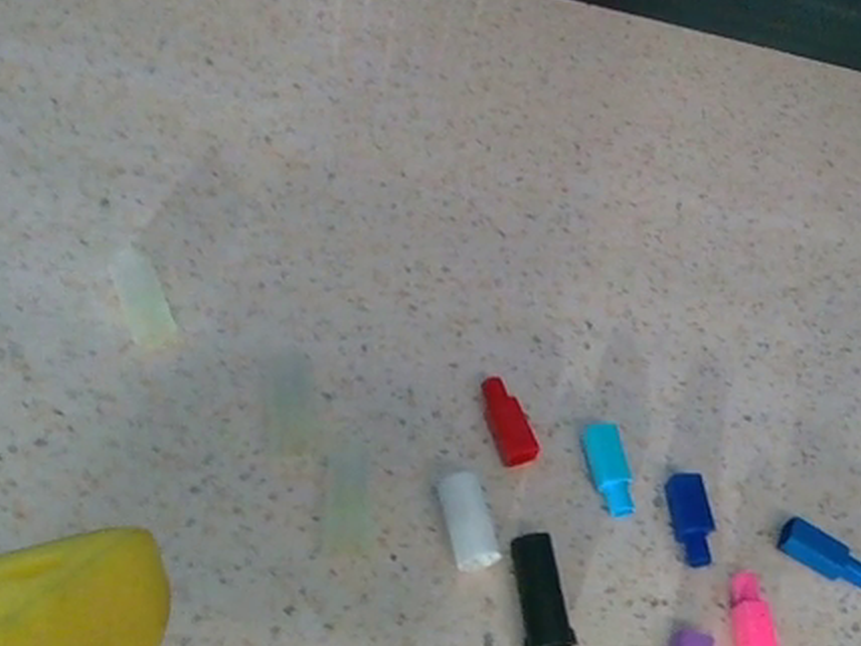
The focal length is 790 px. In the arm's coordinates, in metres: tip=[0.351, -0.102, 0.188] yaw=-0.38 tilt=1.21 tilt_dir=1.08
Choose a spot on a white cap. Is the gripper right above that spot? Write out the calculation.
White cap: pixel (461, 492)
Spot straight below the gripper: below the picture
Offset right in the picture ≈ 0.013 m
Offset up in the picture ≈ 0.091 m
Picture right, in the arm's axes = (cos(yaw), sin(yaw)) = (cos(-0.38), sin(-0.38)) = (0.929, -0.371)
Picture up, in the arm's axes = (-sin(yaw), cos(yaw)) = (0.371, 0.929)
Move = offset right × picture right + offset up × picture up = 0.013 × (0.929, -0.371) + 0.091 × (0.371, 0.929) = (0.046, 0.080) m
Target = tip + move = (0.351, -0.102) + (0.046, 0.080) = (0.397, -0.022) m
Distance to move = √(0.046² + 0.080²) = 0.092 m
Lined up (within 0.02 m)? 0.092 ≥ 0.02, so no
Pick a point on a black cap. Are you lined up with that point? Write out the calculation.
Black cap: pixel (550, 634)
Spot straight below the gripper: below the picture
Offset right in the picture ≈ 0.046 m
Offset up in the picture ≈ 0.046 m
Picture right, in the arm's axes = (cos(yaw), sin(yaw)) = (cos(-0.38), sin(-0.38)) = (0.929, -0.371)
Picture up, in the arm's axes = (-sin(yaw), cos(yaw)) = (0.371, 0.929)
Move = offset right × picture right + offset up × picture up = 0.046 × (0.929, -0.371) + 0.046 × (0.371, 0.929) = (0.060, 0.026) m
Target = tip + move = (0.351, -0.102) + (0.060, 0.026) = (0.411, -0.076) m
Distance to move = √(0.060² + 0.026²) = 0.065 m
Lined up (within 0.02 m)? 0.065 ≥ 0.02, so no
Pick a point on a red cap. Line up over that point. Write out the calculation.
Red cap: pixel (513, 437)
Spot straight below the gripper: below the picture
Offset right in the picture ≈ 0.031 m
Offset up in the picture ≈ 0.118 m
Picture right, in the arm's axes = (cos(yaw), sin(yaw)) = (cos(-0.38), sin(-0.38)) = (0.929, -0.371)
Picture up, in the arm's axes = (-sin(yaw), cos(yaw)) = (0.371, 0.929)
Move = offset right × picture right + offset up × picture up = 0.031 × (0.929, -0.371) + 0.118 × (0.371, 0.929) = (0.073, 0.098) m
Target = tip + move = (0.351, -0.102) + (0.073, 0.098) = (0.424, -0.004) m
Distance to move = √(0.073² + 0.098²) = 0.122 m
Lined up to begin with (within 0.02 m)? 0.122 ≥ 0.02, so no
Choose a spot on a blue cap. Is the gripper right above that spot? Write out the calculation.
Blue cap: pixel (604, 451)
Spot straight below the gripper: below the picture
Offset right in the picture ≈ 0.067 m
Offset up in the picture ≈ 0.116 m
Picture right, in the arm's axes = (cos(yaw), sin(yaw)) = (cos(-0.38), sin(-0.38)) = (0.929, -0.371)
Picture up, in the arm's axes = (-sin(yaw), cos(yaw)) = (0.371, 0.929)
Move = offset right × picture right + offset up × picture up = 0.067 × (0.929, -0.371) + 0.116 × (0.371, 0.929) = (0.105, 0.083) m
Target = tip + move = (0.351, -0.102) + (0.105, 0.083) = (0.456, -0.019) m
Distance to move = √(0.105² + 0.083²) = 0.134 m
Lined up (within 0.02 m)? 0.134 ≥ 0.02, so no
